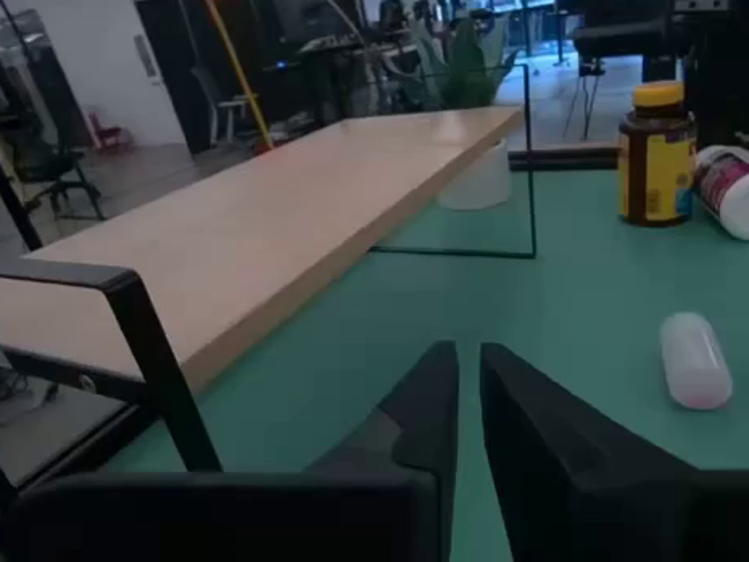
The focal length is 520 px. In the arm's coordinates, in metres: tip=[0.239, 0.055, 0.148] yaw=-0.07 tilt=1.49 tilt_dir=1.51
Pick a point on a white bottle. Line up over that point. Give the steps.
White bottle: pixel (748, 192)
Going straight down, the gripper lands: below the image
Error right in the image ≈ 0.256 m
Error up in the image ≈ 0.344 m
Image right, in the arm's axes = (cos(yaw), sin(yaw)) = (cos(-0.07), sin(-0.07)) = (0.998, -0.070)
Image up, in the arm's axes = (-sin(yaw), cos(yaw)) = (0.070, 0.998)
Move = error right · image right + error up · image up = 0.256 · (0.998, -0.070) + 0.344 · (0.070, 0.998) = (0.280, 0.325) m
New position = tip + move = (0.239, 0.055) + (0.280, 0.325) = (0.519, 0.380) m
Length of the move = √(0.280² + 0.325²) = 0.429 m
Lined up to begin with (within 0.02 m)? 0.429 ≥ 0.02, so no
